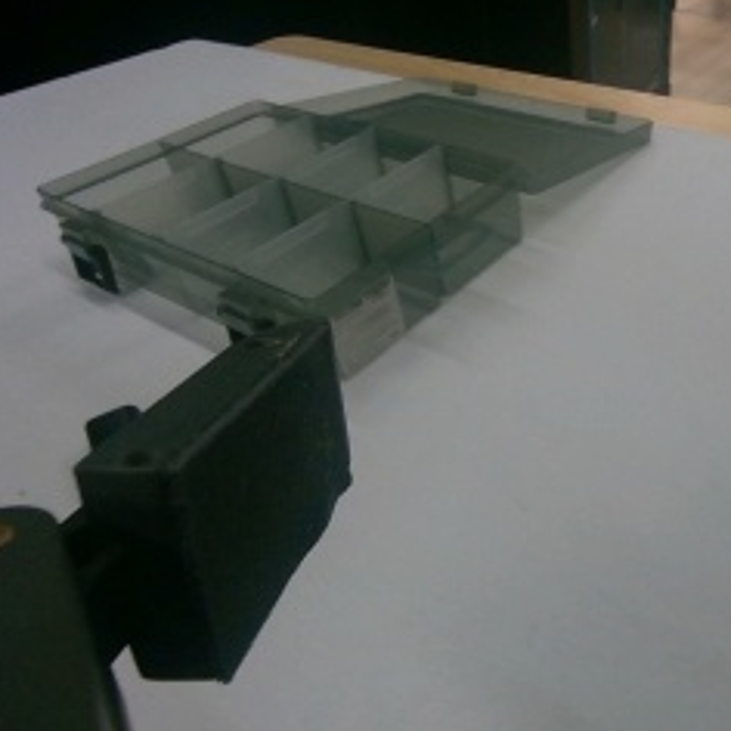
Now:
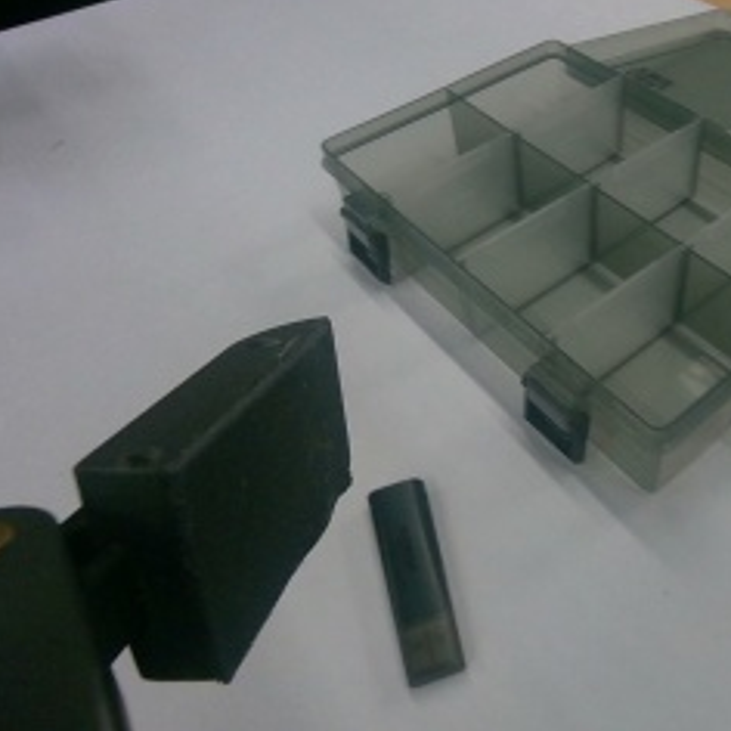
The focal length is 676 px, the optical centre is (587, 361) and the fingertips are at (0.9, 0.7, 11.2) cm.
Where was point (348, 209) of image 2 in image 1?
[67, 233]
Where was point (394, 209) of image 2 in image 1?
[104, 217]
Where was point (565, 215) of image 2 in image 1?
[258, 200]
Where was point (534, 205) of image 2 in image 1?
[230, 198]
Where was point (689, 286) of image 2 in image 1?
[366, 235]
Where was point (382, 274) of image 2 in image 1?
[110, 286]
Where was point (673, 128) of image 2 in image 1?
[351, 136]
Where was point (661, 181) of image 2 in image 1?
[350, 177]
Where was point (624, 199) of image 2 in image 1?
[305, 183]
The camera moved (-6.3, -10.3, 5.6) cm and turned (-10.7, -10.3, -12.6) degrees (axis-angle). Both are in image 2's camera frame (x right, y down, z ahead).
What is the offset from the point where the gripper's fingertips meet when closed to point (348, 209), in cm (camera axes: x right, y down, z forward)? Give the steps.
In image 1: (67, 233)
Lens distortion: small
With the camera's turn undone = (67, 233) rotated by (10.7, 10.3, 12.6) degrees = (262, 23)
Parallax in y = 23 - 209 = -186 px
Pixels from centre = 23 - 361 = -338 px
Depth = (focal length * move down - pixels from centre * move ahead) / parallax = (676 * (-10.3) - (-338) * 5.6) / (-186) = (-6962.8 - (-1892.8)) / (-186) = -5070 / (-186) = 27.3 cm
Right of the camera = (x - centre x) * depth / focal length = (348 - 587) * 27.3 / 676 = -9.7 cm
Down from the camera = (y - centre y) * depth / focal length = (209 - 361) * 27.3 / 676 = -6.1 cm
Offset = (right, down, depth) - fingertips = (-9.7, -6.1, 27.3) - (0.9, 0.7, 11.2) = (-10.6, -6.8, 16.1) cm
Between the fingers? no
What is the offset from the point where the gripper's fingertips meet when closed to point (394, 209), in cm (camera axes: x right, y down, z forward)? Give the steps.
In image 1: (104, 217)
Lens distortion: small
With the camera's turn undone = (104, 217) rotated by (10.7, 10.3, 12.6) degrees = (295, 12)
Parallax in y = 12 - 209 = -197 px
Pixels from centre = 12 - 361 = -349 px
Depth = (focal length * move down - pixels from centre * move ahead) / parallax = (676 * (-10.3) - (-349) * 5.6) / (-197) = (-6962.8 - (-1954.4)) / (-197) = -5008.4 / (-197) = 25.4 cm
Right of the camera = (x - centre x) * depth / focal length = (394 - 587) * 25.4 / 676 = -7.3 cm
Down from the camera = (y - centre y) * depth / focal length = (209 - 361) * 25.4 / 676 = -5.7 cm
Offset = (right, down, depth) - fingertips = (-7.3, -5.7, 25.4) - (0.9, 0.7, 11.2) = (-8.2, -6.4, 14.2) cm
Between the fingers? no
